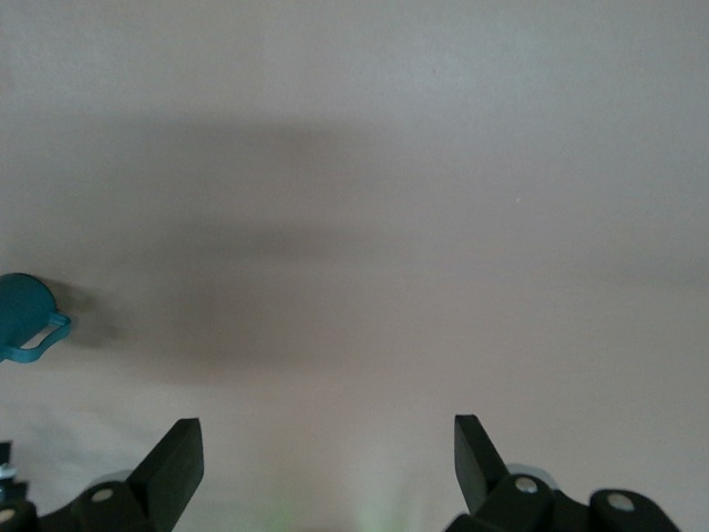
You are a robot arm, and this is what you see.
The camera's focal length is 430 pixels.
(1) how far sideways is the small handle from the tool tip
[millimeters] Leave out the unit. Use signs: + is left.
Solution: 327
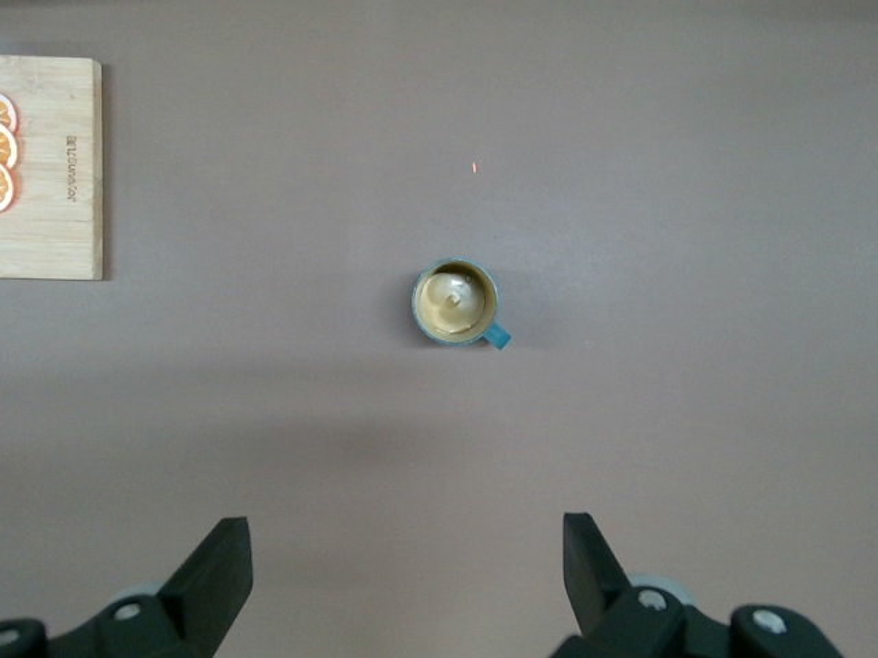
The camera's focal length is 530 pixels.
(2) how far sideways is the small handle from the tool tip
[millimeters] Leave out the unit. Use signs: + is left.
Solution: -71
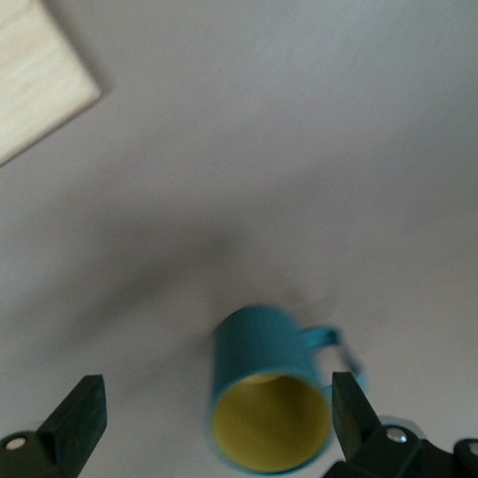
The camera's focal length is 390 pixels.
(3) how far sideways is the small handle from the tool tip
[millimeters] Leave out the unit. Positive means left.
Solution: -72
